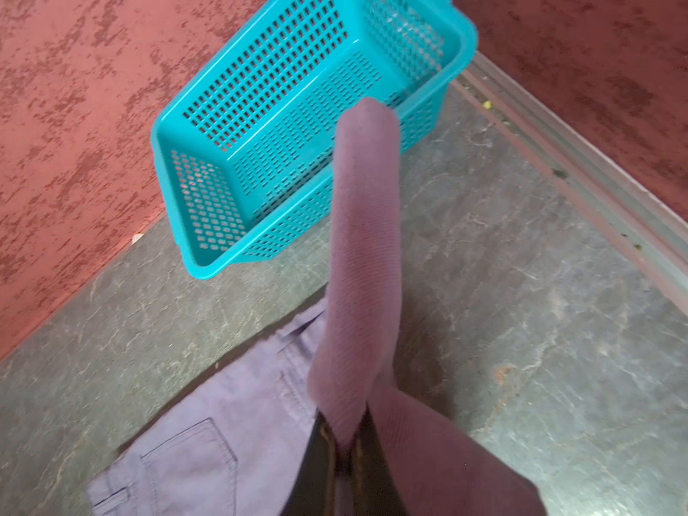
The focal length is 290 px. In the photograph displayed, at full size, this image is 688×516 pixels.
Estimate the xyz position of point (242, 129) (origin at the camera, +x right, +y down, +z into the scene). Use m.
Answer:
(-0.162, -0.191, 0.456)

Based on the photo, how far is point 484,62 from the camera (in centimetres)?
40.1

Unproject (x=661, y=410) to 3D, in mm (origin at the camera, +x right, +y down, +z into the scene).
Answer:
(245, 110, 231)

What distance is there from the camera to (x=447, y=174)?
336mm

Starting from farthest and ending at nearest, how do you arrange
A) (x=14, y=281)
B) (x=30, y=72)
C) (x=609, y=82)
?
(x=14, y=281)
(x=30, y=72)
(x=609, y=82)

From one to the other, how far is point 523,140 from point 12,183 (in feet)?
2.181

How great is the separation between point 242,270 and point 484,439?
0.344 metres

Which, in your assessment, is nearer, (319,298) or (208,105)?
(319,298)

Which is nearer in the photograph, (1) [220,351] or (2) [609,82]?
(2) [609,82]

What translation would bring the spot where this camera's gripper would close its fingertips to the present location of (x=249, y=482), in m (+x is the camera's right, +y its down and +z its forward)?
(-0.111, 0.198, 0.247)

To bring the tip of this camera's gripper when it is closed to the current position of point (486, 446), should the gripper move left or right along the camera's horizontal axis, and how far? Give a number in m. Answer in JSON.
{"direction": "right", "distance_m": 0.130}

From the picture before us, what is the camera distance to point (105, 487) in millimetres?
419

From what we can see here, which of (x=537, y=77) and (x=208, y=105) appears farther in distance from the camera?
(x=208, y=105)

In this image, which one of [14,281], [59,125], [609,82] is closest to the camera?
[609,82]

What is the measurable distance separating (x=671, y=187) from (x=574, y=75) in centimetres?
13.5

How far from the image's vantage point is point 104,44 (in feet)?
1.063

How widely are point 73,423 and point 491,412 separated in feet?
2.103

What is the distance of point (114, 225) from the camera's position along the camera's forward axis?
0.517 meters

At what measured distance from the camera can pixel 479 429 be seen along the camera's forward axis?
0.272 meters

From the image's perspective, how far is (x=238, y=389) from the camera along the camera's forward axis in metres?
0.376

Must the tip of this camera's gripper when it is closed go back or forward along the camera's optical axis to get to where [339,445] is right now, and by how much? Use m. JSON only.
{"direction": "back", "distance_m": 0.018}

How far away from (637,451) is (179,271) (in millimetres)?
564

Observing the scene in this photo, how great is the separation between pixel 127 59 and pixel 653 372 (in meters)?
0.609

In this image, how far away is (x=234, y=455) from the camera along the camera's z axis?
358 millimetres

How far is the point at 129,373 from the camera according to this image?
0.459m

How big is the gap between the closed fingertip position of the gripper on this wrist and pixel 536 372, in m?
0.248

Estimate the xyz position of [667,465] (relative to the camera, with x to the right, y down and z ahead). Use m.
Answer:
(0.241, 0.144, 0.224)
